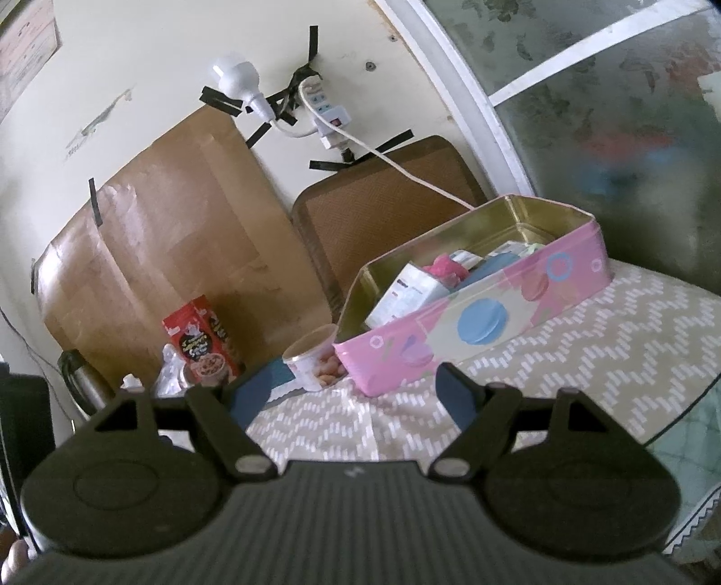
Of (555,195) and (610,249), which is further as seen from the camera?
(555,195)

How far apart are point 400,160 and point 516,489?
24.18 inches

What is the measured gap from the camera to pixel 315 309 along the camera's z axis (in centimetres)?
66.7

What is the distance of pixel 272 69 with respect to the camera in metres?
0.564

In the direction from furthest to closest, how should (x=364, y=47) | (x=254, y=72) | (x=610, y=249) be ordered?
1. (x=364, y=47)
2. (x=254, y=72)
3. (x=610, y=249)

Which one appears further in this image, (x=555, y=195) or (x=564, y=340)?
(x=555, y=195)

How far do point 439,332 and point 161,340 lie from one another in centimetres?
64.2

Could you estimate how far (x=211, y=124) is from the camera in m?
0.574

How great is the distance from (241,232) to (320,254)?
0.164 metres

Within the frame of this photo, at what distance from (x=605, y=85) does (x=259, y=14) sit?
2.238 ft

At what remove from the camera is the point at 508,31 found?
354 mm

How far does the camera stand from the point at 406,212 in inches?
23.91

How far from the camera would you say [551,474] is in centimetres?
4.6

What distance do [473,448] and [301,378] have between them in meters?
0.352

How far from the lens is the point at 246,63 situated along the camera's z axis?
1.551 feet

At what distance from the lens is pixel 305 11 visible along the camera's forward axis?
0.538 metres

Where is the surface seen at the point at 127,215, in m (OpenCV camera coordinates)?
(-0.494, -0.153, 0.591)

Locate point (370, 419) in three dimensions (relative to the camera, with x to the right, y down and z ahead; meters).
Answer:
(0.015, 0.121, 0.280)

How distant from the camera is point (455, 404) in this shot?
0.103m

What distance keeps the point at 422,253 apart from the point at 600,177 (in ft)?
1.078

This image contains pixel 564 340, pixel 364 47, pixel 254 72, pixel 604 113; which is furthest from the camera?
pixel 364 47

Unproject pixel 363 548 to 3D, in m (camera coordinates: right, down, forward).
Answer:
(0.001, 0.037, 0.036)

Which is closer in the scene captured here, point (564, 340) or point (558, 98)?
point (564, 340)
